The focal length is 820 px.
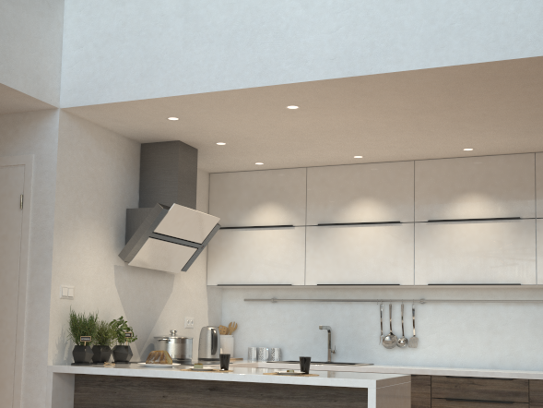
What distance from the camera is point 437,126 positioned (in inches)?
208

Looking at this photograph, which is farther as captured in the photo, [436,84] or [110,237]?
[110,237]

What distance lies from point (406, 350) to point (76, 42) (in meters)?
3.37

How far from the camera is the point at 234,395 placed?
4.51 metres

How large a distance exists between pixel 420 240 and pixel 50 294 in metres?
2.79

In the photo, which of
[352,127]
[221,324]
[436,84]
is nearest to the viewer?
[436,84]

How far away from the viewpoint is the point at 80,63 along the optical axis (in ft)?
16.3

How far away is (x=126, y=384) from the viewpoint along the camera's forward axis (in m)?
4.77

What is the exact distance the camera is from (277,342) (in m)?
6.77

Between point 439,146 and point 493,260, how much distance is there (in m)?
0.92

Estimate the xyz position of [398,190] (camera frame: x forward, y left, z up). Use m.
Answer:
(6.26, -0.96, 0.10)

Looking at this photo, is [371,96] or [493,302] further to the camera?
[493,302]

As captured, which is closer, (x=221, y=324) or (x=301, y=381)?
(x=301, y=381)

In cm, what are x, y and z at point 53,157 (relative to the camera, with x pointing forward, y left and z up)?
(495, 133, 28)

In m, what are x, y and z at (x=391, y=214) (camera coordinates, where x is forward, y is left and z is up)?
(6.25, -0.91, -0.08)

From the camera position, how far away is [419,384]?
571 cm

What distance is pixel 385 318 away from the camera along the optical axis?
647 cm

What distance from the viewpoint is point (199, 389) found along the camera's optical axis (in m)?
4.59

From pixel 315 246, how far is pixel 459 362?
1403 millimetres

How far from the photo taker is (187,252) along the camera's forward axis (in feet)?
19.8

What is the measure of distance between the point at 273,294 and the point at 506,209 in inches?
80.0

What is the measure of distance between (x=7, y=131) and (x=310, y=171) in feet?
8.02

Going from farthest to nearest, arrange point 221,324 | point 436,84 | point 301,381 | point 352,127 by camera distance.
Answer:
point 221,324, point 352,127, point 436,84, point 301,381
